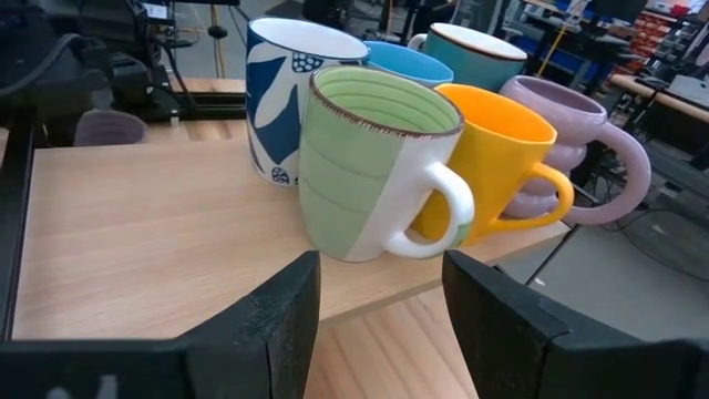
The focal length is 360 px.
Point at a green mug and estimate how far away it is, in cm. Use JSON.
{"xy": [382, 125], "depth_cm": 16.6}
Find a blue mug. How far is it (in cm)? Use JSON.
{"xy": [294, 45], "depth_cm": 22.4}
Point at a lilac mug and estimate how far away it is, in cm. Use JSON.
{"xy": [574, 114], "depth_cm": 26.5}
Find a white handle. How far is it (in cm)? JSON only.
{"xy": [444, 181], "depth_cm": 18.1}
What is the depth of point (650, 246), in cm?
219.3
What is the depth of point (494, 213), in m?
0.26
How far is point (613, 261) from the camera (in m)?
1.99
